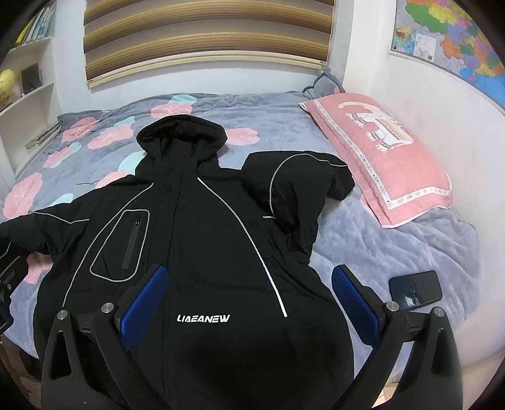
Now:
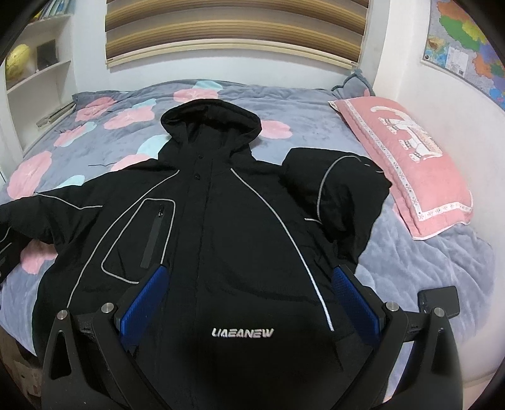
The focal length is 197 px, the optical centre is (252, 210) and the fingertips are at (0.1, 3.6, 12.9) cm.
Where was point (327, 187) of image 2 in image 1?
[275, 186]
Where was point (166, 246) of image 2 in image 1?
[142, 250]
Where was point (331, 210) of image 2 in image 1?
[281, 207]
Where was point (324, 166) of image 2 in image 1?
[274, 166]
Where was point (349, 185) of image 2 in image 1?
[293, 182]
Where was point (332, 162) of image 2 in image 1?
[280, 162]
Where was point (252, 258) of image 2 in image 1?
[214, 255]
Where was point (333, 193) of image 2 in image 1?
[281, 190]
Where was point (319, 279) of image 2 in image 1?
[275, 270]
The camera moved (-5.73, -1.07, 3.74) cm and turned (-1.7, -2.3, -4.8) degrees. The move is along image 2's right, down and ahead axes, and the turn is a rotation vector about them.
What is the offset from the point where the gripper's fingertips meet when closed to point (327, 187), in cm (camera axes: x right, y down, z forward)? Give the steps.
Same point in image 1: (275, 186)
Lens distortion: too large to triangulate
Estimated depth ≈ 28.0 cm
Right of the camera ≈ 11.3 cm
Down from the camera ≈ -3.4 cm
From the fingertips = (right, down, depth) - fingertips = (11.3, -3.4, 28.0) - (0.1, 3.6, 12.9) = (11.2, -7.0, 15.1) cm
Between the fingers? no
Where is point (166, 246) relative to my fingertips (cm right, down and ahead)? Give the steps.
Same point in image 1: (142, 250)
Lens distortion: too large to triangulate
Estimated depth ≈ 28.2 cm
Right of the camera ≈ -13.5 cm
Down from the camera ≈ 5.7 cm
From the fingertips = (right, down, depth) - fingertips = (-13.5, 5.7, 28.2) - (0.1, 3.6, 12.9) = (-13.6, 2.1, 15.3) cm
Between the fingers? no
